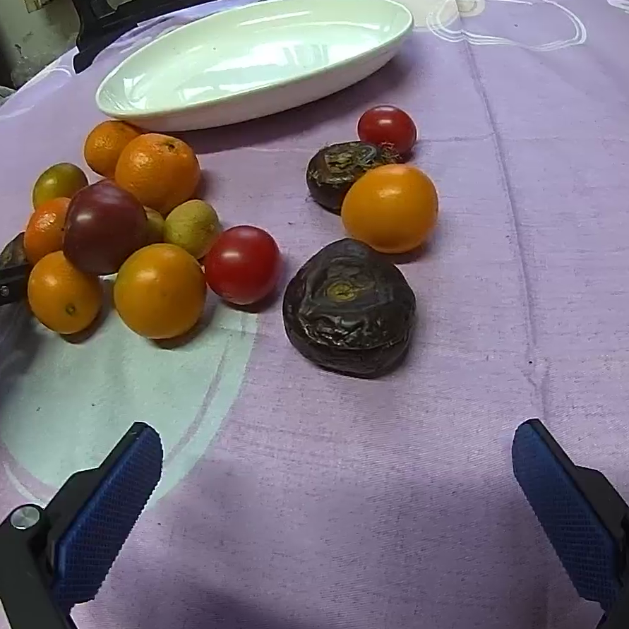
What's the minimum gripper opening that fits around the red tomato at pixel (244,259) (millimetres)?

About 28 millimeters

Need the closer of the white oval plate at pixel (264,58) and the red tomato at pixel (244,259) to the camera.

The red tomato

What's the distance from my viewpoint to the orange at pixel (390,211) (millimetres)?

About 158 millimeters

